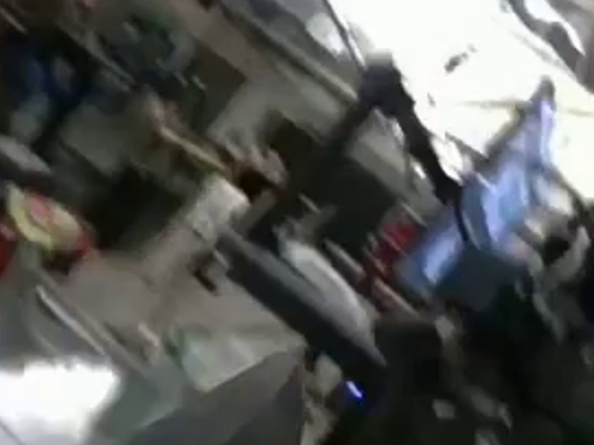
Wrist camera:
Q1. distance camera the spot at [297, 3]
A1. 5.08 metres

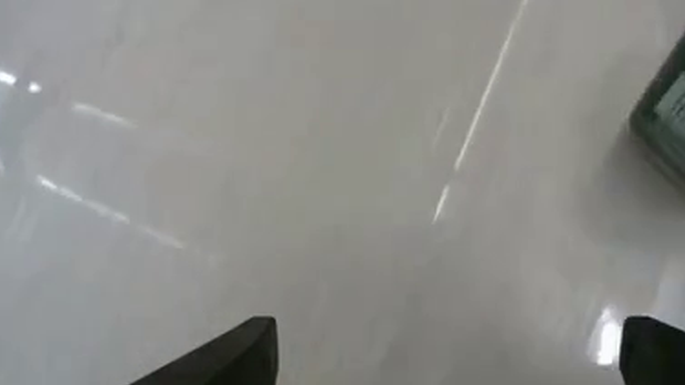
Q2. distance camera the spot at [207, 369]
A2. 0.08 metres

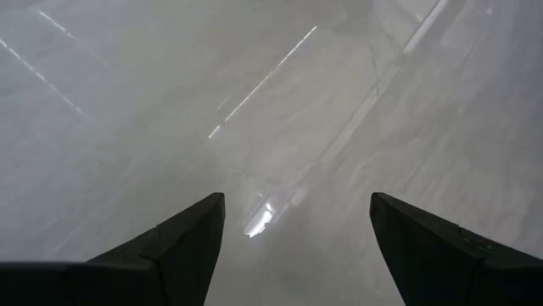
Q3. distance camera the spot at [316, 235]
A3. 0.16 metres

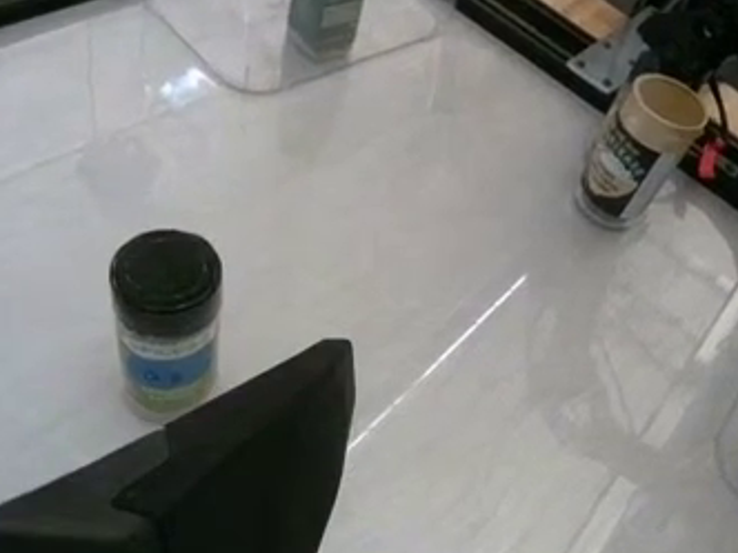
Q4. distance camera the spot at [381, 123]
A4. 0.57 metres

